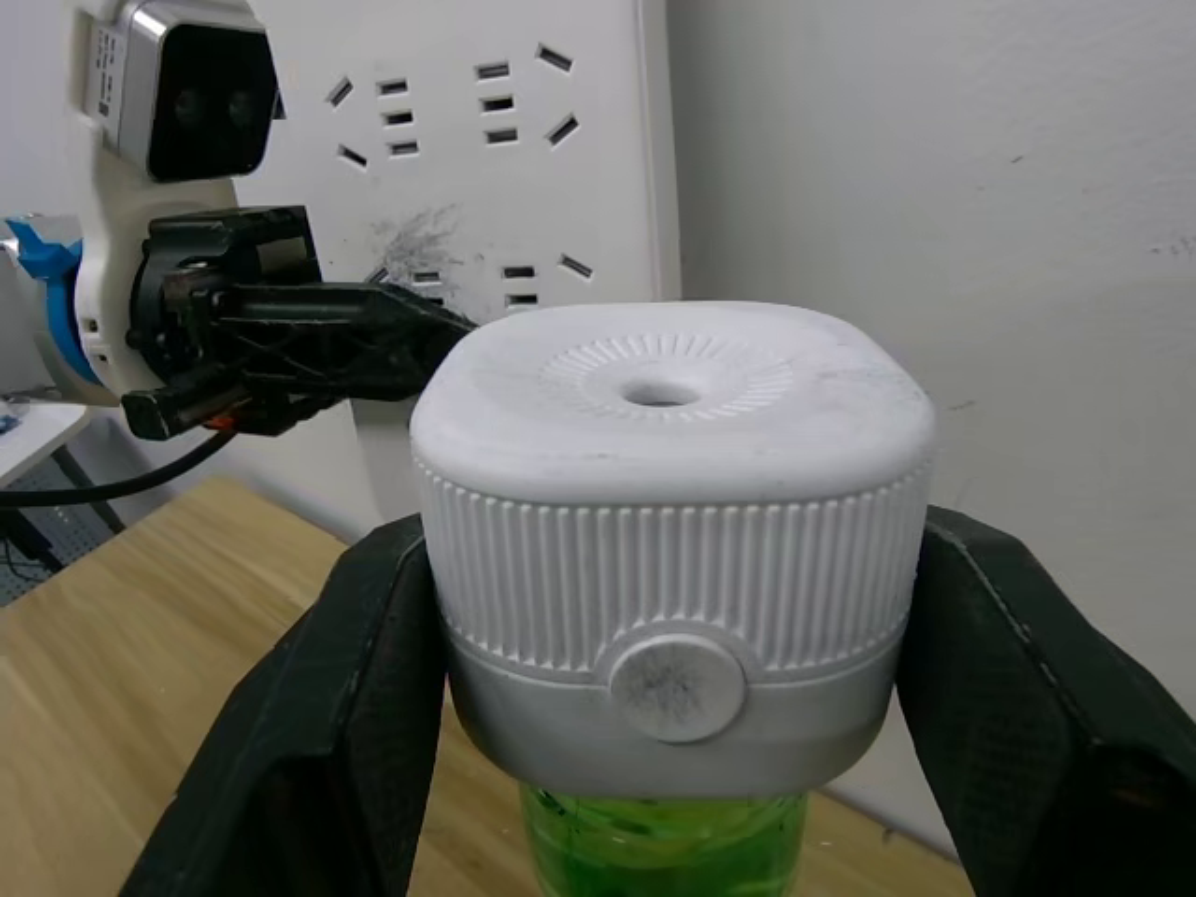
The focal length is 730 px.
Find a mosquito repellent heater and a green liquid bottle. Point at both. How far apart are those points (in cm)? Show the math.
Mosquito repellent heater: at (669, 563), depth: about 6.6 cm
Green liquid bottle: at (662, 845), depth: about 8.5 cm
Gap across the image: about 3.6 cm
Depth gap = 8.5 - 6.6 = 1.9 cm
Total distance = sqrt(gap across the image^2 + depth gap^2) = sqrt(3.6^2 + 1.9^2) = 4.1 cm
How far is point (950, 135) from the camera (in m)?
0.176
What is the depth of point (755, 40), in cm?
19.0
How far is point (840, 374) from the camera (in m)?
0.081
